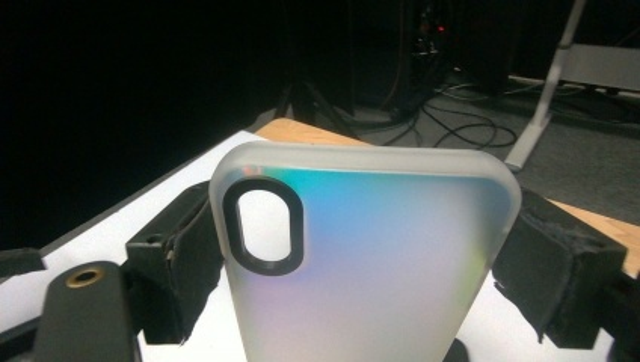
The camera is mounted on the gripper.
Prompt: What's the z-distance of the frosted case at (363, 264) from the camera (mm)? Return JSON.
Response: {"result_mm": 80}

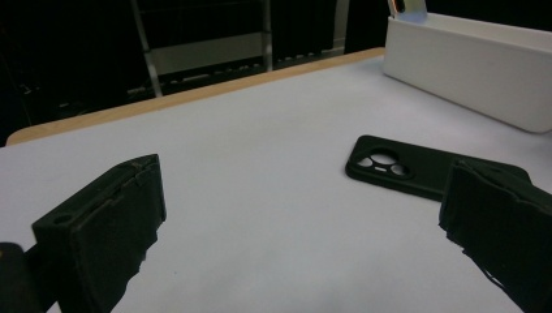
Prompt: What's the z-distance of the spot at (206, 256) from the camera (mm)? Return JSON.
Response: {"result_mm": 213}

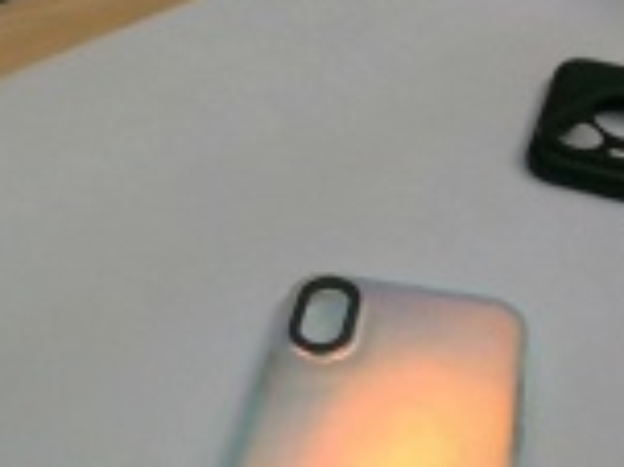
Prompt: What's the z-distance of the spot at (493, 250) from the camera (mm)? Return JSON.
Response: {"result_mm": 314}

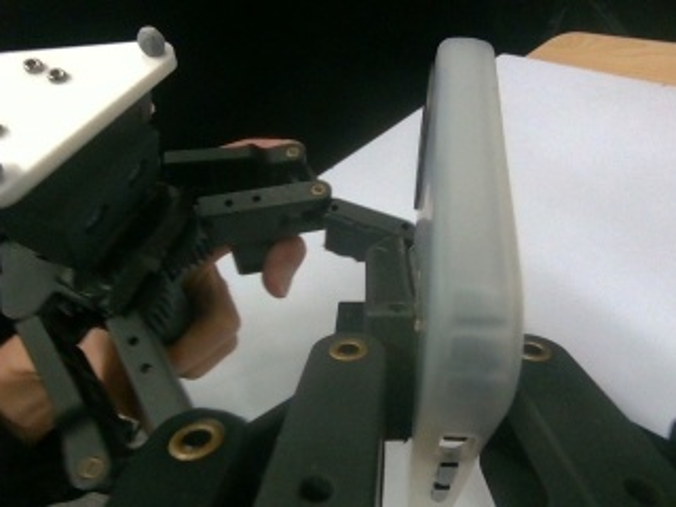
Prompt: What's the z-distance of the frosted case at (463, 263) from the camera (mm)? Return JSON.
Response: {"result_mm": 60}

